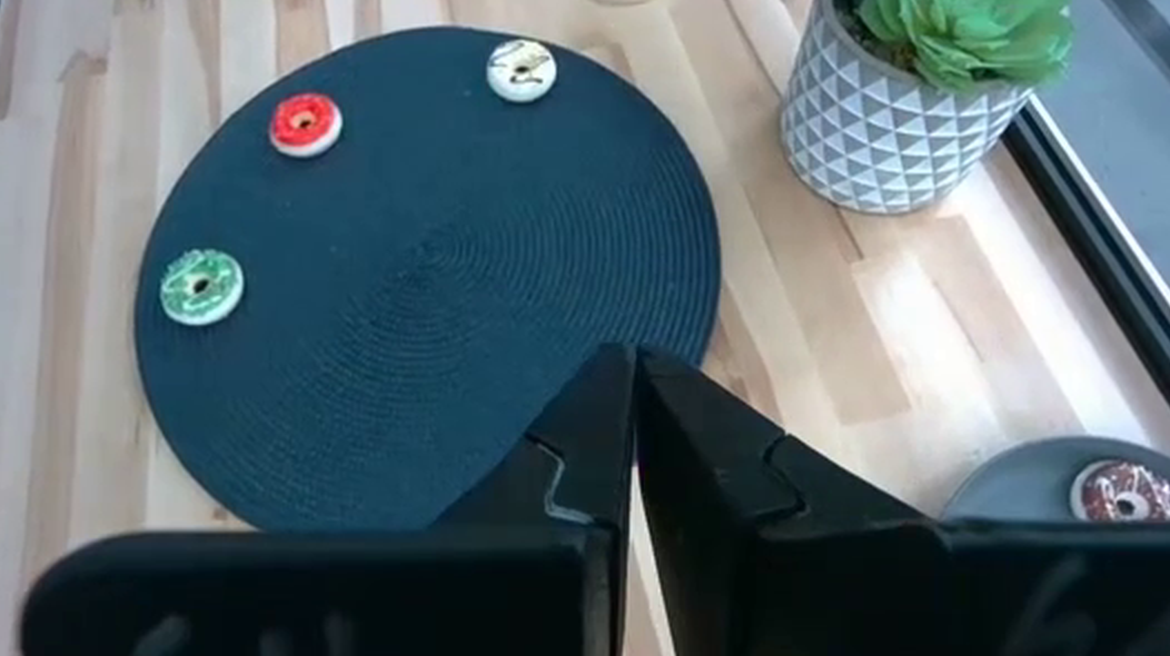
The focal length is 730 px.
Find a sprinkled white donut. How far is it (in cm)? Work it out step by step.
Position in the image: (521, 61)
Endpoints: (488, 71), (554, 71)
Size in pixels = 554 − 488 = 66 px
True size ≈ 4.8 cm
Distance = focal length × true size / size in pixels = 730 × 4.8 / 66 = 53.1 cm
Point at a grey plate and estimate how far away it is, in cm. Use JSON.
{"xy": [1015, 485], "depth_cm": 38.2}
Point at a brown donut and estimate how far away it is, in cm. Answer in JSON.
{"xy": [1124, 492], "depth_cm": 37.0}
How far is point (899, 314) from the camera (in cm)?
44.2
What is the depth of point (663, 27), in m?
0.56
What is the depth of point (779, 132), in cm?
50.1
